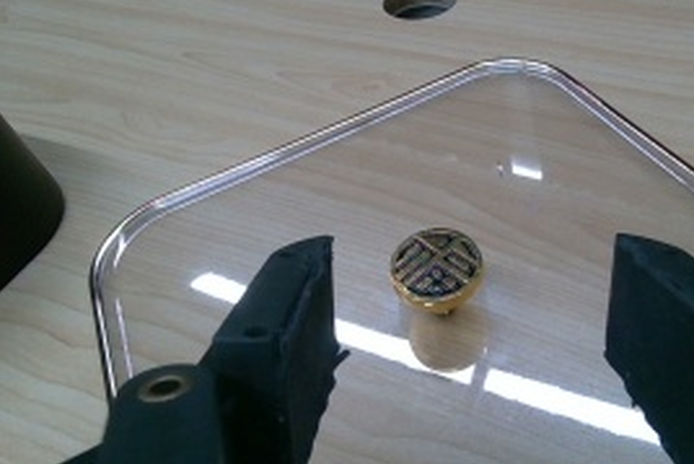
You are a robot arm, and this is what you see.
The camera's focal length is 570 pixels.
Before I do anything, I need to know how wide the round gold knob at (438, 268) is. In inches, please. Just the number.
1.2
